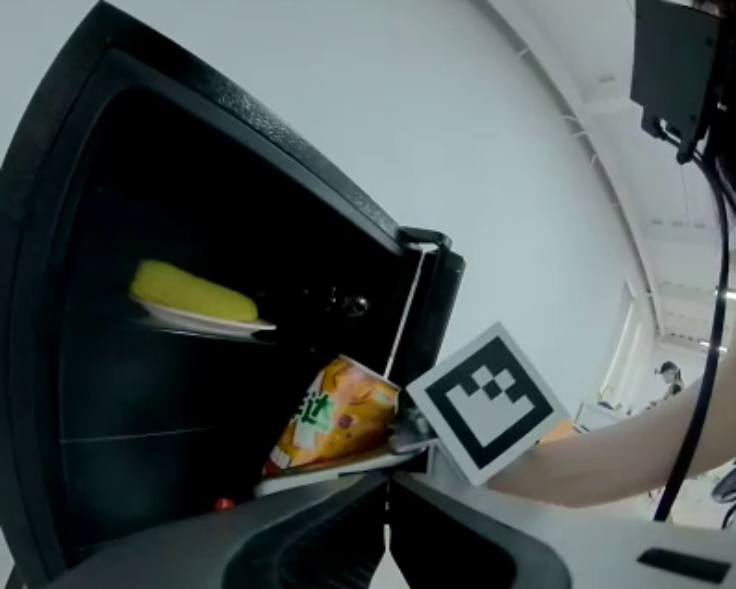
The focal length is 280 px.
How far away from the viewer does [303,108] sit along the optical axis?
82.5cm

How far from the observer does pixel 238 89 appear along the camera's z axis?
0.490 feet

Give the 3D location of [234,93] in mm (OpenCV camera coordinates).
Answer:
(-81, -124, 148)

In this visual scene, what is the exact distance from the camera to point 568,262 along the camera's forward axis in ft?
5.526

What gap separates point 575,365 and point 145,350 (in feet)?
8.802

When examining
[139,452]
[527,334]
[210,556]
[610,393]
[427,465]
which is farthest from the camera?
[610,393]

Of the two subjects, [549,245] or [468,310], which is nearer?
[468,310]

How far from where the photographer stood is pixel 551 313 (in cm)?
163.9

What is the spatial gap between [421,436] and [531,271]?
1.617 metres

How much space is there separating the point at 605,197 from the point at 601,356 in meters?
1.582

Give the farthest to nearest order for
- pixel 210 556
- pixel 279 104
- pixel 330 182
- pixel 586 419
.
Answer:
pixel 586 419
pixel 279 104
pixel 330 182
pixel 210 556

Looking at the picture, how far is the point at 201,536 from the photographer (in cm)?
4.8

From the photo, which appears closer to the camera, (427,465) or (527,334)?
(427,465)

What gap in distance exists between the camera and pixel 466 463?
118mm

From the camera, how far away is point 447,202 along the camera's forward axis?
112.6cm

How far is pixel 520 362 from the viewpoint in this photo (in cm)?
13.6

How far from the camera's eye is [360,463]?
0.453 feet

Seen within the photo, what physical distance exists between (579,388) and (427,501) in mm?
2905

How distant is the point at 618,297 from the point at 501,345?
340.6 centimetres

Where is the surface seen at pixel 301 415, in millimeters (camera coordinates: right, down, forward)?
(-46, 82, 177)

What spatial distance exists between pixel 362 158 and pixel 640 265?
377.0cm

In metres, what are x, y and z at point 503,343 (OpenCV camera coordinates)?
(0.074, 0.026, 0.141)

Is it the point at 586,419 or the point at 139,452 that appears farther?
the point at 586,419
